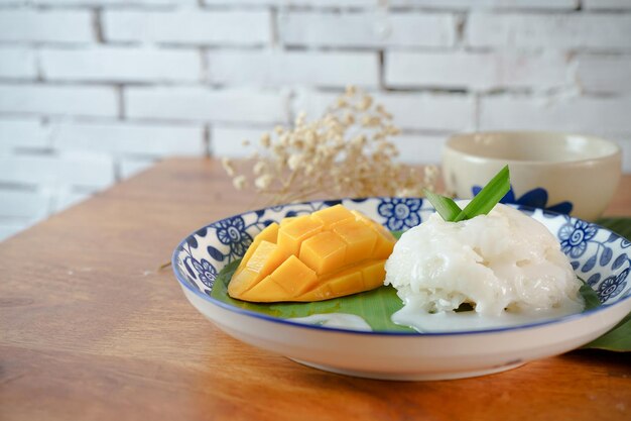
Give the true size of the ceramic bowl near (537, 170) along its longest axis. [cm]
about 11 cm
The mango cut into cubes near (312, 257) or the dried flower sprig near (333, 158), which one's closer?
the mango cut into cubes
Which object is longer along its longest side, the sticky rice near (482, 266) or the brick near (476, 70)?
the brick
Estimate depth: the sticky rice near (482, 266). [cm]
about 55 cm
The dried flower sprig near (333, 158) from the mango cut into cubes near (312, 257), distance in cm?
about 18 cm
